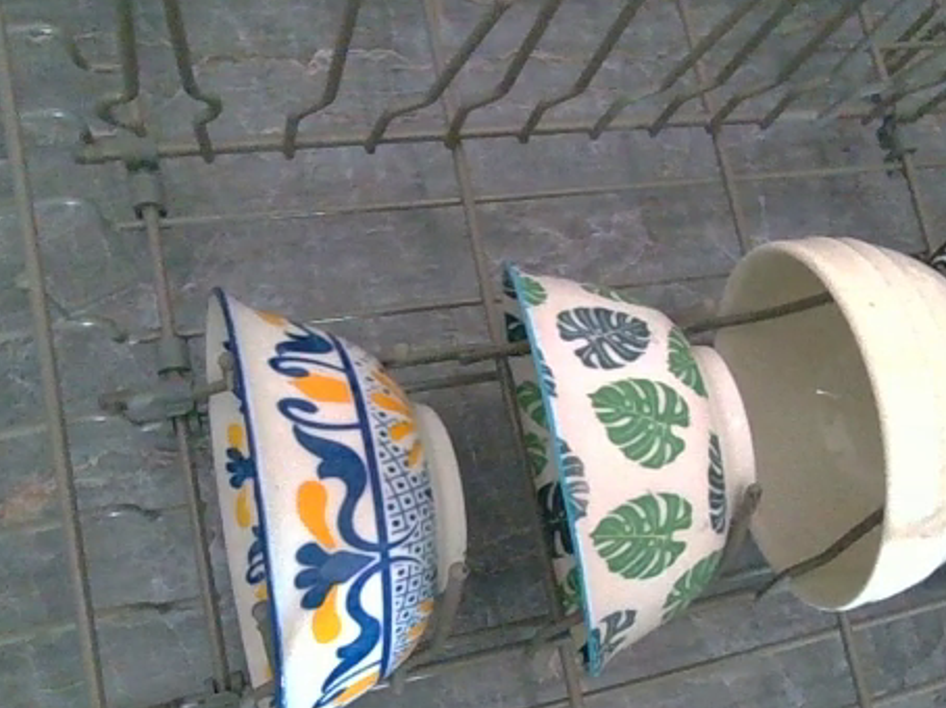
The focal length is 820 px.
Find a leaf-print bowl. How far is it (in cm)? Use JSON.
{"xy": [638, 436], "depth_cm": 19.3}
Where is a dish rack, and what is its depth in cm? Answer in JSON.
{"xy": [96, 153], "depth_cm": 26.7}
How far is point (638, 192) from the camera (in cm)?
36.0
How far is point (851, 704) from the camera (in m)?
0.334
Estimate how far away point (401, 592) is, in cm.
19.0
